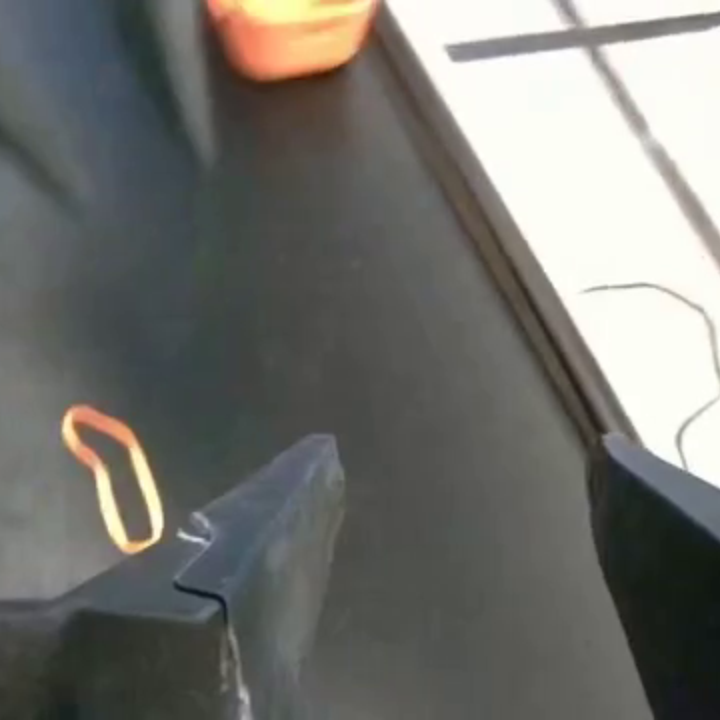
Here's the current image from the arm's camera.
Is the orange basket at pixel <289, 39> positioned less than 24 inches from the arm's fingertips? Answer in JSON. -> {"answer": true}
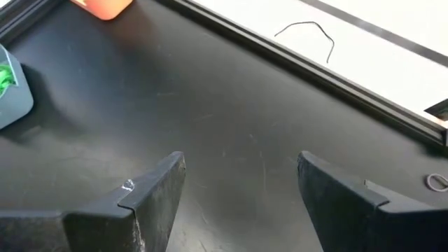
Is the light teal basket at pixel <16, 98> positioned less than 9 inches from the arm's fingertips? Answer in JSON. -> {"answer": false}
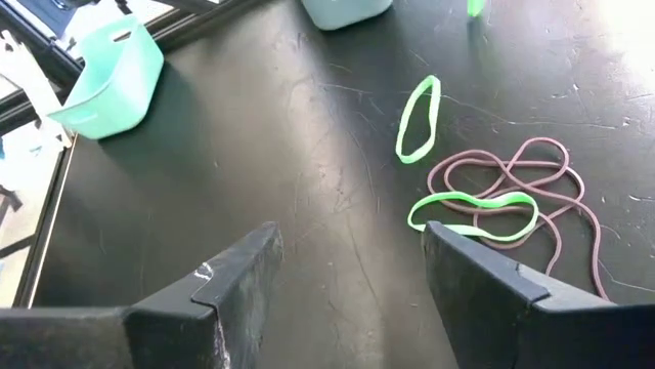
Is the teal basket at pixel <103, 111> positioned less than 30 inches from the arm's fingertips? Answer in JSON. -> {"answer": true}
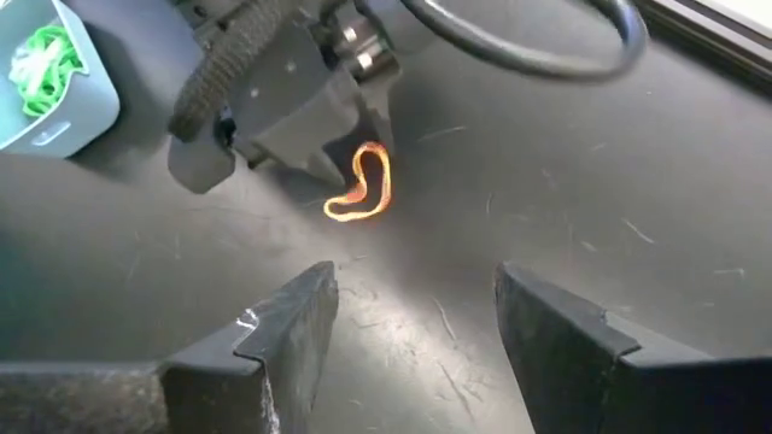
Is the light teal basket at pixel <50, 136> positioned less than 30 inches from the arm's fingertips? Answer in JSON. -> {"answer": true}
